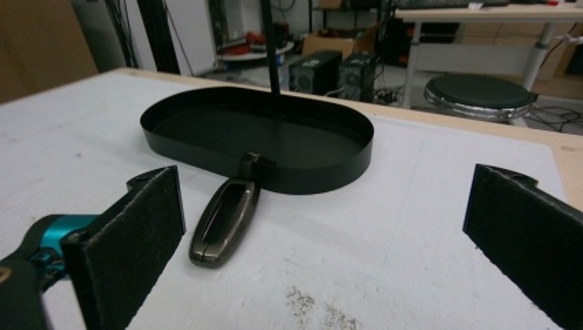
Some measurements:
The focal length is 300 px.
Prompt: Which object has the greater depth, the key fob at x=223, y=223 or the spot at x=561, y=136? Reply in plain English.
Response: Comparing how far the key fob at x=223, y=223 and the spot at x=561, y=136 are from the camera, the farther is the spot at x=561, y=136.

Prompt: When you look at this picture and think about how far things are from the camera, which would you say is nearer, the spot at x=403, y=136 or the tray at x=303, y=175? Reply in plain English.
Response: Of the spot at x=403, y=136 and the tray at x=303, y=175, the lower depth value goes to the tray at x=303, y=175.

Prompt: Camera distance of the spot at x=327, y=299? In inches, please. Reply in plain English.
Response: The depth of the spot at x=327, y=299 is 7.6in.

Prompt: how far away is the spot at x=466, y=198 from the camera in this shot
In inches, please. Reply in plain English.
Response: In this image, the depth of the spot at x=466, y=198 is roughly 10.4in.

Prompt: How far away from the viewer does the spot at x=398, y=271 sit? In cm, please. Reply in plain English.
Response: The range from the camera to the spot at x=398, y=271 is 20.6cm.

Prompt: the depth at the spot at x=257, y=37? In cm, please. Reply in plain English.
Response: Relative to the camera, the spot at x=257, y=37 sits at a depth of 249.4cm.

